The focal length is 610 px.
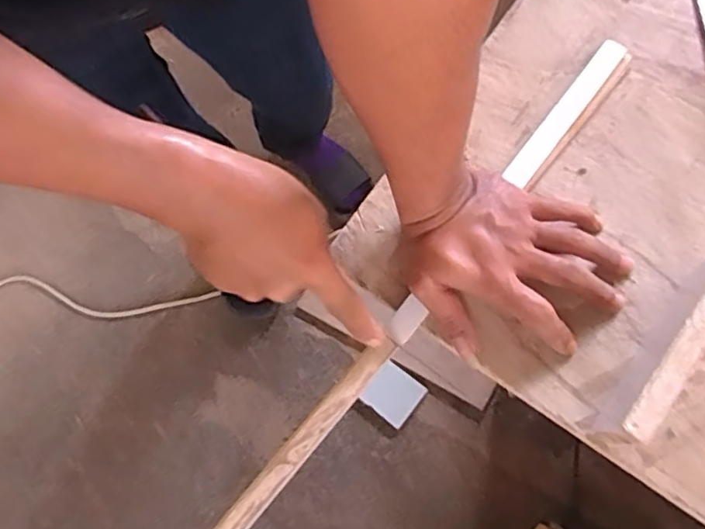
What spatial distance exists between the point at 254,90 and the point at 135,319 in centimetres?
63.3

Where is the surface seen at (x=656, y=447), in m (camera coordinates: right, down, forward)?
(0.216, 0.130, 0.410)

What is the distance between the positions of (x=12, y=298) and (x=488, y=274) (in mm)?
1166

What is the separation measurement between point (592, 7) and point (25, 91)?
1.448 feet

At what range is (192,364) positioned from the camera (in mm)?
1224

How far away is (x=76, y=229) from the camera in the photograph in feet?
4.503

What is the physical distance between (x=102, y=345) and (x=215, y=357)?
0.758 ft

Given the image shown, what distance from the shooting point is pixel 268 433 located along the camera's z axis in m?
1.159

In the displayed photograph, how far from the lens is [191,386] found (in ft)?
3.973

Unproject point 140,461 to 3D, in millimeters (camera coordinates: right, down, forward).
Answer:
(-401, 376, 1181)

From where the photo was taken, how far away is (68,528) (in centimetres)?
115.9

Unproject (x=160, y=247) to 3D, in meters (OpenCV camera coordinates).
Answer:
(-0.401, -0.035, 1.316)

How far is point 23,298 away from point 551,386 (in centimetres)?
118.2

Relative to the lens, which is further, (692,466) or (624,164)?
(624,164)

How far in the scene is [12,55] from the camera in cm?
35.7

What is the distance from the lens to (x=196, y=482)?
1.147 m

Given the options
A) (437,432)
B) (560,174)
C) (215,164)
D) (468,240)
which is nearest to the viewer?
(215,164)

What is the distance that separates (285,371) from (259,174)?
846 millimetres

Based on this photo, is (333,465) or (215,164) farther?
(333,465)

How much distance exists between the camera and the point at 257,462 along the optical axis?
3.758ft

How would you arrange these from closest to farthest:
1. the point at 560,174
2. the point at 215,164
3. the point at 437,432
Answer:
1. the point at 215,164
2. the point at 560,174
3. the point at 437,432

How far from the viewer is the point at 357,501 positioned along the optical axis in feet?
3.615

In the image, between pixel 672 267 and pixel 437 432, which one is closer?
pixel 672 267
